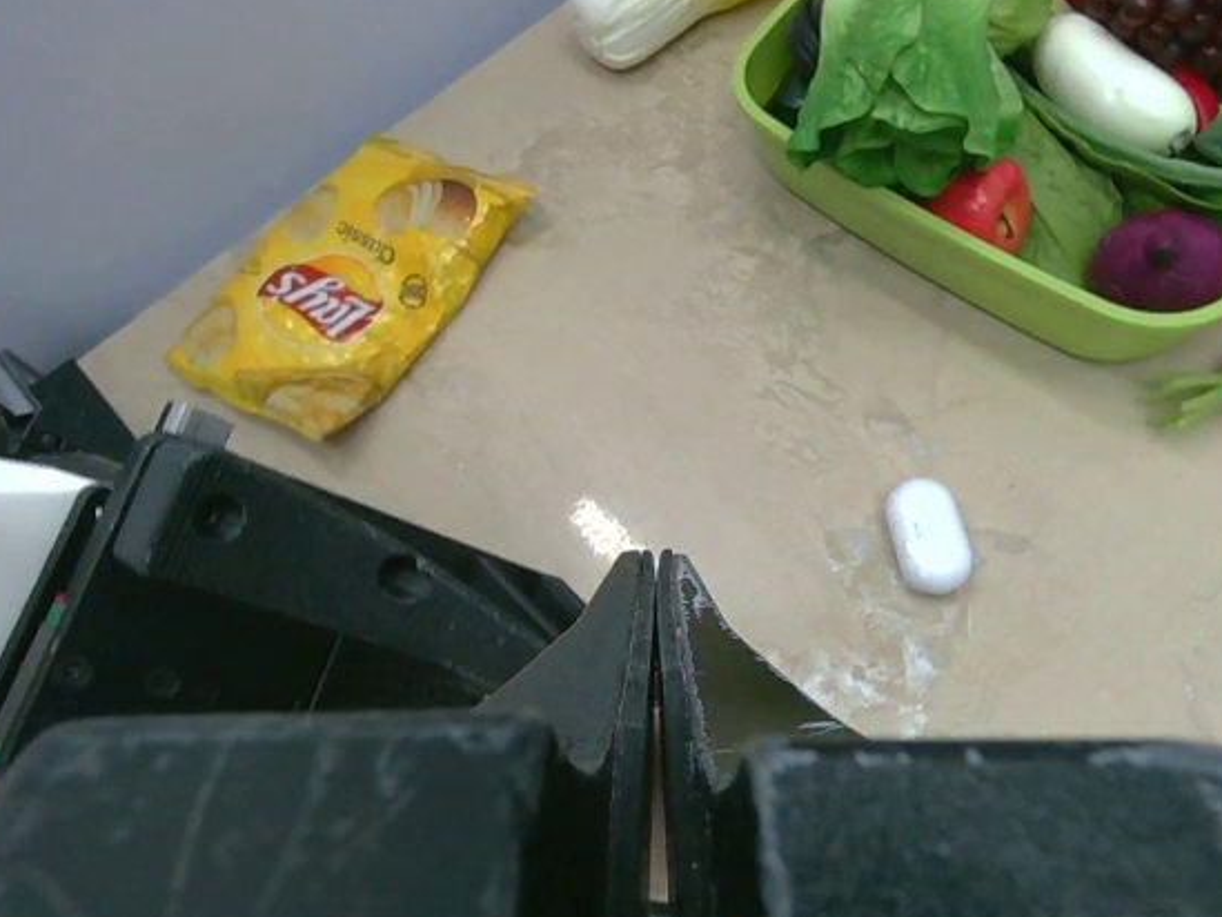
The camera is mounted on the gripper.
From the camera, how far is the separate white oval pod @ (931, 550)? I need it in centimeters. 47.6 cm
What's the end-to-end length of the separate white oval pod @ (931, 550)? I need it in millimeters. 65 mm
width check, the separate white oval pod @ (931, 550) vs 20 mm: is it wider yes
